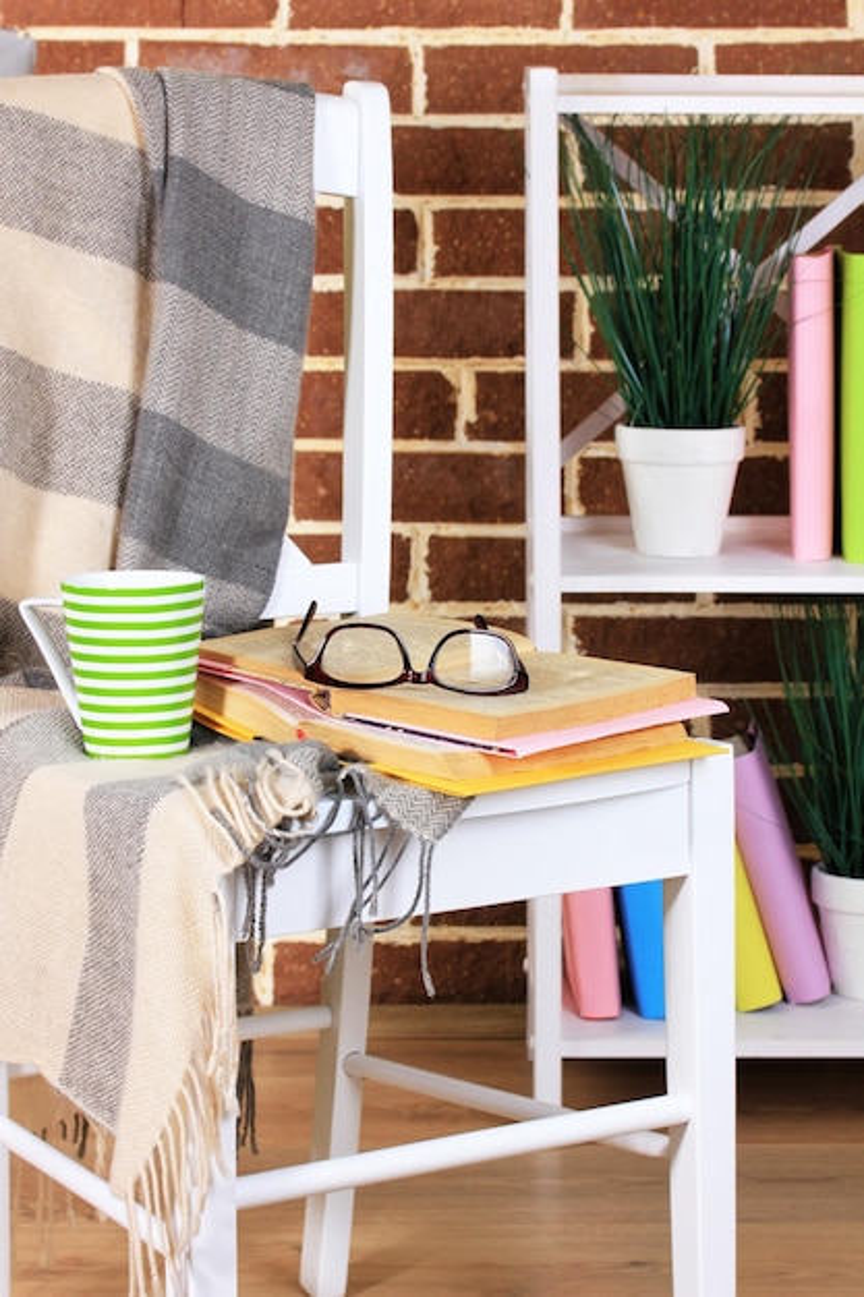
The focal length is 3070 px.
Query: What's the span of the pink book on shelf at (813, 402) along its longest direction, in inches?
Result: 9.3 in end to end.
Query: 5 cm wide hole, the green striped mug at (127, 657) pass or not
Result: No.
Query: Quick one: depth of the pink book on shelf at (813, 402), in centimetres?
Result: It's about 238.7 cm away.
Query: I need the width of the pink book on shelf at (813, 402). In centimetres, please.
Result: It measures about 3.5 cm.
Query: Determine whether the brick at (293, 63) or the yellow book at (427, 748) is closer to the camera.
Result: The yellow book is closer.
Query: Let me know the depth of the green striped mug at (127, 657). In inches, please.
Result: Roughly 66.0 in from the viewpoint.
